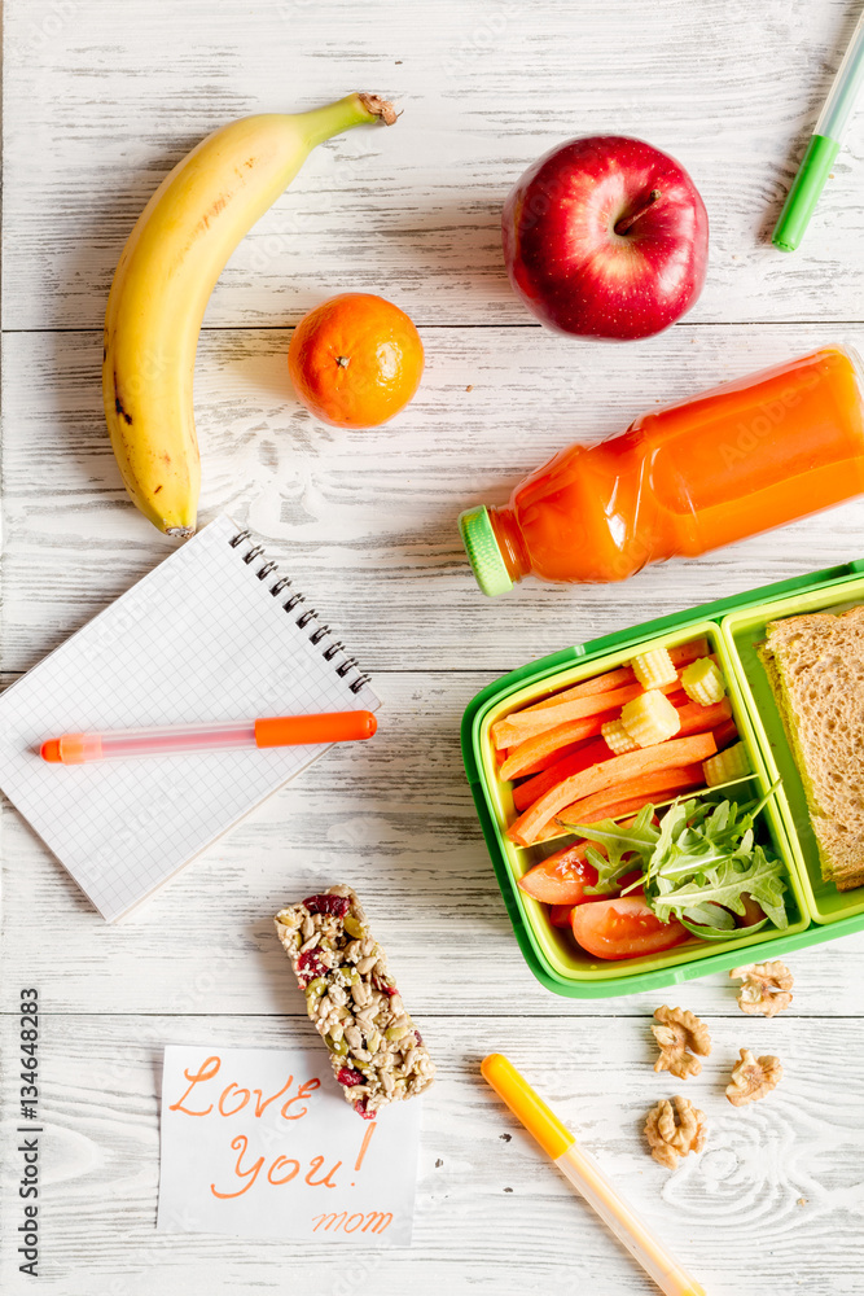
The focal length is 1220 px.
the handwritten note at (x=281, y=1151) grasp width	11.2 cm.
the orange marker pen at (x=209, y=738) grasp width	1.1 cm.
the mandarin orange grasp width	5.2 cm.
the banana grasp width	3.8 cm.
